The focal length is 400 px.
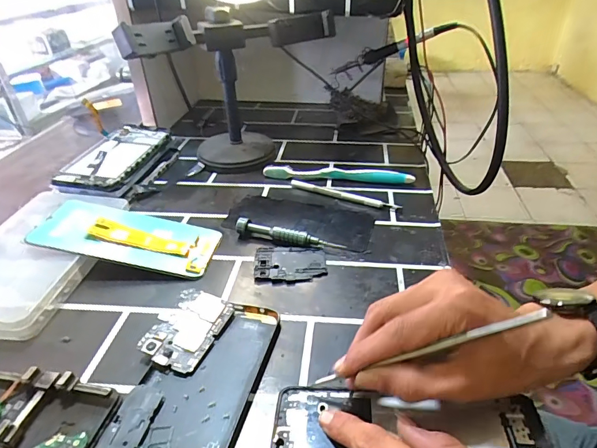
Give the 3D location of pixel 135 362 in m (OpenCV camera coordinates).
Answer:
(-0.116, 0.099, 0.299)

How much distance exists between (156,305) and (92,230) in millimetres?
102

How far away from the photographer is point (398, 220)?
0.434 m

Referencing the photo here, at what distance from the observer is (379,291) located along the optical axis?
1.116ft

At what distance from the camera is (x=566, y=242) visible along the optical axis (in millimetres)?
1611

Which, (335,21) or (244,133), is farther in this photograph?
(244,133)

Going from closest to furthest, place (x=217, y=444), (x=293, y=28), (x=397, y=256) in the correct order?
(x=217, y=444)
(x=397, y=256)
(x=293, y=28)

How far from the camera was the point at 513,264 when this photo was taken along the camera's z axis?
1530 mm

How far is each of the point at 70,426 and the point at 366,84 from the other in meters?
0.729

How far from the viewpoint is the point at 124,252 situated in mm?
375

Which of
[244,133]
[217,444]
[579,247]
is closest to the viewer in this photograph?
[217,444]

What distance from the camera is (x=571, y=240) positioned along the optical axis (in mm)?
1616

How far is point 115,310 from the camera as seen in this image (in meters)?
0.342

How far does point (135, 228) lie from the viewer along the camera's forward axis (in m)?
0.404

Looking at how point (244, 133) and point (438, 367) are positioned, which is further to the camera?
point (244, 133)

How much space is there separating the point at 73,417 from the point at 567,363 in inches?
12.05

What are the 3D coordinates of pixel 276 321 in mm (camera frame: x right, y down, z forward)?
(-17, 77, 321)

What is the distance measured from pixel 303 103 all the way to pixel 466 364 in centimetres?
62.4

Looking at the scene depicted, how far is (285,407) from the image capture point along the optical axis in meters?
0.257

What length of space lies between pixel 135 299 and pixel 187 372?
0.098 m

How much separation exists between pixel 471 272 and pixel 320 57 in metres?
1.154

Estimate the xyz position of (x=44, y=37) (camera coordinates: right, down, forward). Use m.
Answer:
(-1.045, -0.772, 1.742)

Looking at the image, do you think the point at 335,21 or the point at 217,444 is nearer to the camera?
the point at 217,444
